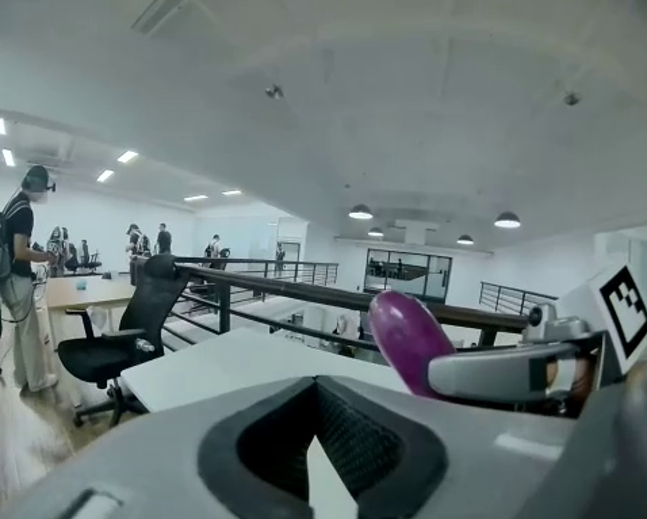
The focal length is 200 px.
- What's the z-distance of the eggplant seen at [409, 340] from the camera?
[1] 0.13 meters [2] 0.23 meters
- [1] 0.13 meters
- Depth estimate for the spot at pixel [490, 258], please.
[1] 4.45 meters [2] 6.70 meters
- [2] 6.70 meters
- Tell me how far into the scene the spot at pixel [154, 134] sits, measured from the camera.
[1] 1.77 meters [2] 0.34 meters [3] 1.02 meters [4] 0.58 meters
- [1] 1.77 meters
- Hey, which is nearer the camera, the spot at pixel [336, 147] or the spot at pixel [221, 171]?
[1] the spot at pixel [221, 171] [2] the spot at pixel [336, 147]
- [1] the spot at pixel [221, 171]
- Distance from camera to the spot at pixel [424, 160] minus distance to the spot at pixel [237, 109]: what is it?
[1] 1.99 meters [2] 1.24 meters
- [2] 1.24 meters
- how far is the eggplant seen at [409, 340] from the spot at pixel [237, 109] in real life
[1] 3.61 meters [2] 5.26 meters
- [1] 3.61 meters
- What is the depth value of the spot at pixel [283, 202]?
[1] 2.43 meters [2] 8.33 meters [3] 4.50 meters
- [3] 4.50 meters
